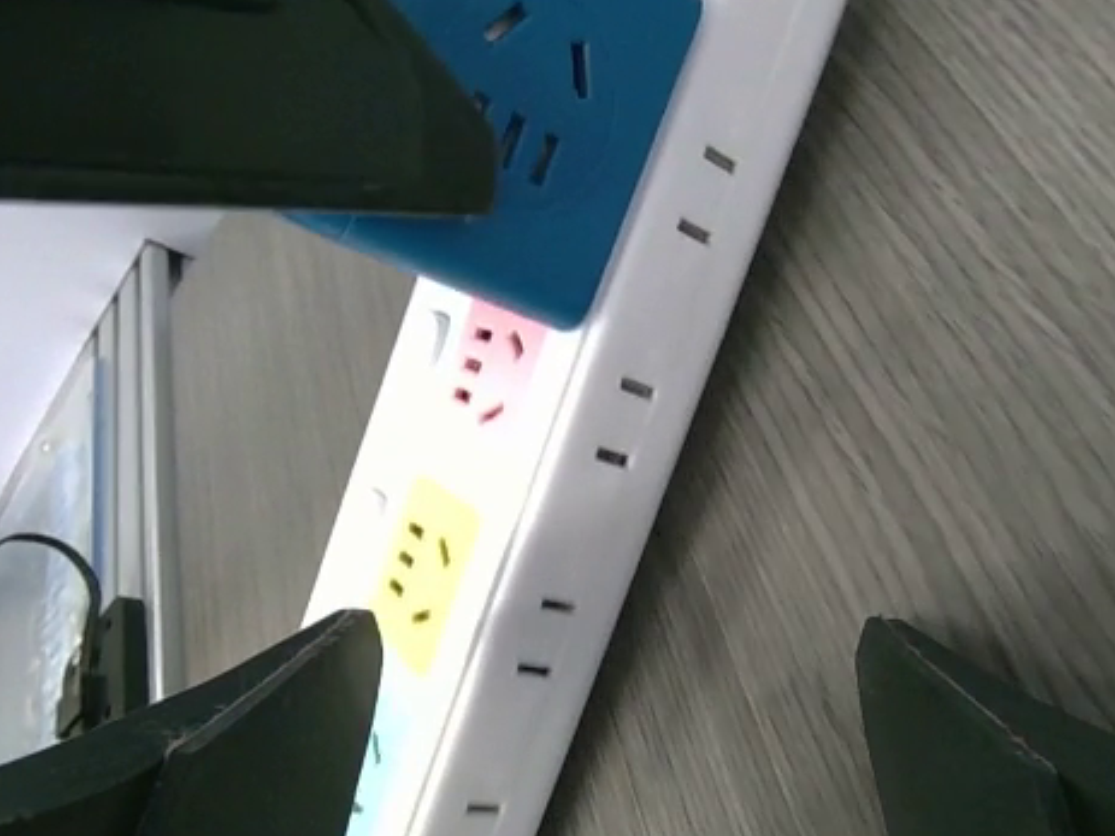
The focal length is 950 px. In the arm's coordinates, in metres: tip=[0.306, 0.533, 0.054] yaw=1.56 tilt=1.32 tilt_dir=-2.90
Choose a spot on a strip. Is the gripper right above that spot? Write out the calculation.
Strip: at (581, 524)
Spot straight below the gripper: (739, 665)
Error right in the image ≈ -0.012 m
Error up in the image ≈ 0.022 m
Image right, in the arm's axes = (cos(yaw), sin(yaw)) = (cos(1.56), sin(1.56)) = (0.011, 1.000)
Image up, in the arm's axes = (-sin(yaw), cos(yaw)) = (-1.000, 0.011)
Move = error right · image right + error up · image up = -0.012 · (0.011, 1.000) + 0.022 · (-1.000, 0.011) = (-0.022, -0.012) m
New position = tip + move = (0.306, 0.533) + (-0.022, -0.012) = (0.284, 0.521) m
Distance to move = √((-0.022)² + (-0.012)²) = 0.025 m
Lined up (within 0.02 m)? 0.025 ≥ 0.02, so no
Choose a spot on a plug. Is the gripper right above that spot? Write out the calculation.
Plug: at (545, 114)
Spot straight below the gripper: (739, 665)
Error right in the image ≈ 0.016 m (as if seen from straight overhead; perspective puts the point's pixel left of the landing spot)
Error up in the image ≈ 0.070 m
Image right, in the arm's axes = (cos(yaw), sin(yaw)) = (cos(1.56), sin(1.56)) = (0.011, 1.000)
Image up, in the arm's axes = (-sin(yaw), cos(yaw)) = (-1.000, 0.011)
Move = error right · image right + error up · image up = 0.016 · (0.011, 1.000) + 0.070 · (-1.000, 0.011) = (-0.070, 0.017) m
New position = tip + move = (0.306, 0.533) + (-0.070, 0.017) = (0.236, 0.550) m
Distance to move = √((-0.070)² + 0.017²) = 0.072 m
Lined up (within 0.02 m)? 0.072 ≥ 0.02, so no
